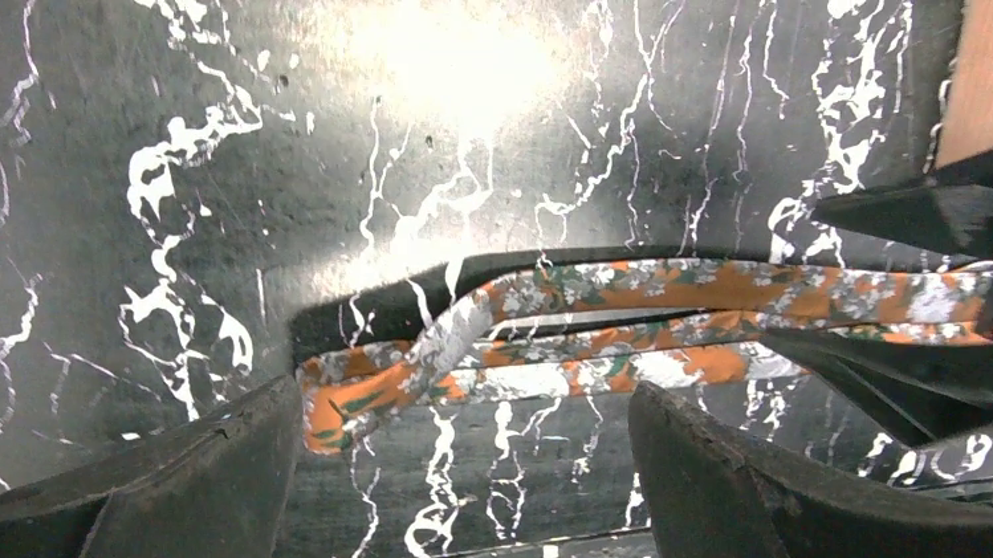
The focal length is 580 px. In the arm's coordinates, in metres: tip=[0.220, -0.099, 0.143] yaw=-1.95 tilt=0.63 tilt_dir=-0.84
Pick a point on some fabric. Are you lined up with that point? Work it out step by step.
Fabric: at (906, 308)
Going straight down, the gripper lands at: (380, 276)
Error right in the picture ≈ 0.323 m
Error up in the picture ≈ -0.039 m
Picture right, in the arm's axes = (cos(yaw), sin(yaw)) = (cos(-1.95), sin(-1.95)) = (-0.370, -0.929)
Picture up, in the arm's axes = (-sin(yaw), cos(yaw)) = (0.929, -0.370)
Move = error right × picture right + error up × picture up = 0.323 × (-0.370, -0.929) + (-0.039) × (0.929, -0.370) = (-0.156, -0.286) m
Goal = tip + move = (0.220, -0.099) + (-0.156, -0.286) = (0.064, -0.385) m
Length of the move = √((-0.156)² + (-0.286)²) = 0.326 m
Lined up (within 0.02 m)? 0.326 ≥ 0.02, so no
